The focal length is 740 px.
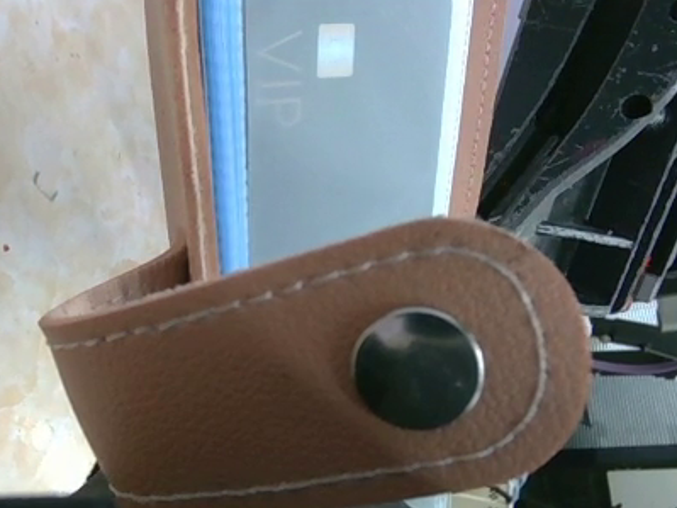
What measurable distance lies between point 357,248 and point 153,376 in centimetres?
2.2

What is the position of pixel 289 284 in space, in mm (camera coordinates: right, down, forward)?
(-5, 3, 65)

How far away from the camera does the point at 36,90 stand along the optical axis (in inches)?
11.99

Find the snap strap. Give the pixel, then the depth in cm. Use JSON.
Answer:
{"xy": [323, 372], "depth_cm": 6.4}

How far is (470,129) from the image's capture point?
177mm

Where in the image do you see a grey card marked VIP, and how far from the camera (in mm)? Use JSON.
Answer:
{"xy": [348, 119], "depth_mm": 163}

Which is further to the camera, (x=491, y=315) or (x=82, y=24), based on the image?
(x=82, y=24)

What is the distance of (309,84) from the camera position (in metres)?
0.156

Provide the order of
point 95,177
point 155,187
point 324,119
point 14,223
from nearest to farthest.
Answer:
1. point 324,119
2. point 14,223
3. point 95,177
4. point 155,187

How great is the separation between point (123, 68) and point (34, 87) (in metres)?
0.079

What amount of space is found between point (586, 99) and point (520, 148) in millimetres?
29

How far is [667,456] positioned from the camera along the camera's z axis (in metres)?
4.645

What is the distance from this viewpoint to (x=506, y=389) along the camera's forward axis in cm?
6.4

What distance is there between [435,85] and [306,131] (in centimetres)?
3.3

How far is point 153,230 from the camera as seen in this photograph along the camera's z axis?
0.381 m

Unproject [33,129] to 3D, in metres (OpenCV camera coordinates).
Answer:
(-0.130, -0.053, 0.299)

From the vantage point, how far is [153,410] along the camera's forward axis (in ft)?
0.214

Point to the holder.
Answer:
(185, 77)

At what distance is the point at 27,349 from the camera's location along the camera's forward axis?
0.275m

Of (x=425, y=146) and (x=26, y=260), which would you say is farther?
(x=26, y=260)
